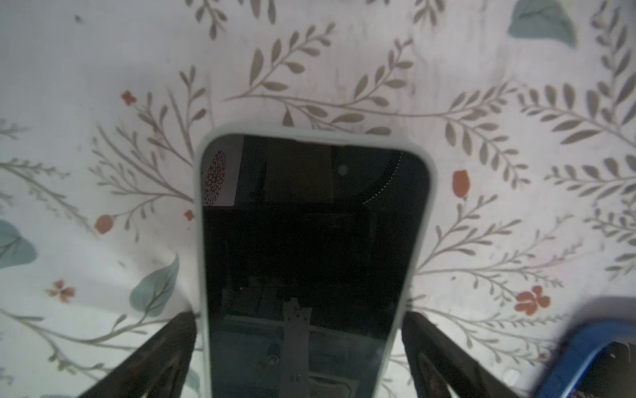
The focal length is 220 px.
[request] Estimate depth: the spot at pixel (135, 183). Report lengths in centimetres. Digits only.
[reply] 7.9
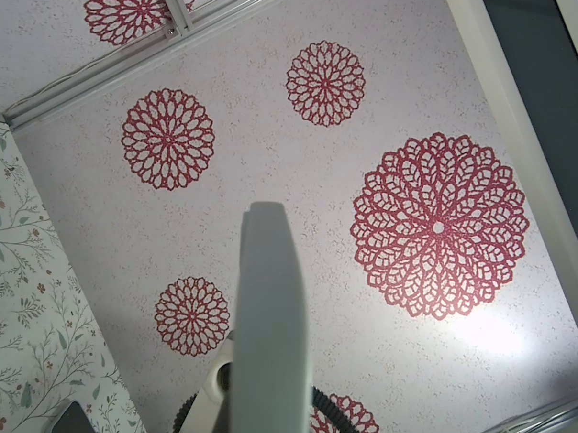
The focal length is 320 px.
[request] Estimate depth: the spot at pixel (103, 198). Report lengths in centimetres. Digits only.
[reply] 68.8
